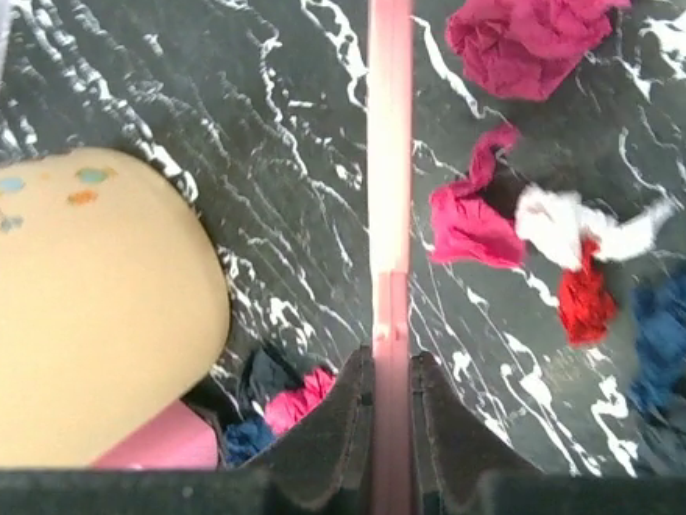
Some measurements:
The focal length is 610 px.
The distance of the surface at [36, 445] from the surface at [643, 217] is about 348 mm.
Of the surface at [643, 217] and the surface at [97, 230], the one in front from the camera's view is the surface at [643, 217].
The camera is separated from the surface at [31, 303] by 361 mm.
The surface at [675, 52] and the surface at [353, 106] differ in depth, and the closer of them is the surface at [675, 52].
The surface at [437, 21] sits 285 mm from the camera.
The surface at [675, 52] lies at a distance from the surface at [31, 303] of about 348 mm.
